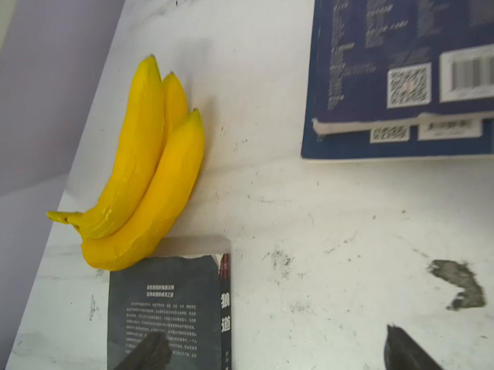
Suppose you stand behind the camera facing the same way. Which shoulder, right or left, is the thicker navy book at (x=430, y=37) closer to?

right

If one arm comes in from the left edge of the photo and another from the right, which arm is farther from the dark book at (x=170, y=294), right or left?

right

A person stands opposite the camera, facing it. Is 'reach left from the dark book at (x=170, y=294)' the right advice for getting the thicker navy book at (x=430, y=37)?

yes

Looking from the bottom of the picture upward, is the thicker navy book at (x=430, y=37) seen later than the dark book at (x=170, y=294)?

yes

